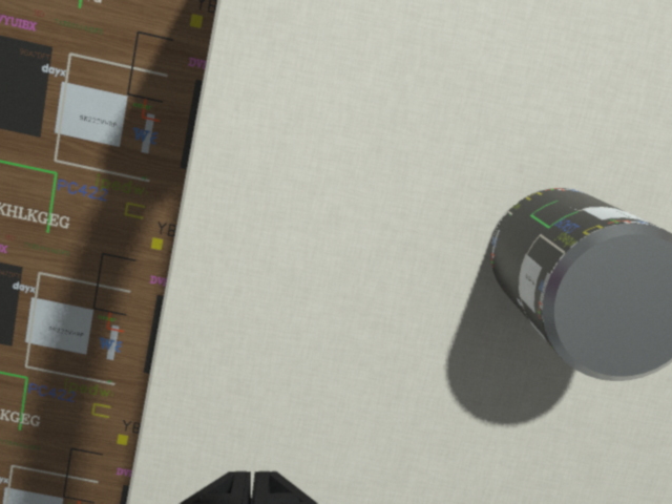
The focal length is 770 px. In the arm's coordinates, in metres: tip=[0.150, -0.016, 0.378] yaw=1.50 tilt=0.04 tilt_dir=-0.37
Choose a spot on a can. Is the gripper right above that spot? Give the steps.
Can: at (600, 282)
Going straight down, the gripper lands at: (290, 224)
Error right in the image ≈ 0.140 m
Error up in the image ≈ -0.004 m
Image right, in the arm's axes = (cos(yaw), sin(yaw)) = (cos(1.50), sin(1.50)) = (0.071, 0.997)
Image up, in the arm's axes = (-sin(yaw), cos(yaw)) = (-0.997, 0.071)
Move = error right * image right + error up * image up = 0.140 * (0.071, 0.997) + (-0.004) * (-0.997, 0.071) = (0.014, 0.139) m
Goal = tip + move = (0.150, -0.016) + (0.014, 0.139) = (0.164, 0.123) m
Distance to move = sqrt(0.014^2 + 0.139^2) = 0.140 m
Lined up (within 0.02 m)? 0.140 >= 0.02, so no
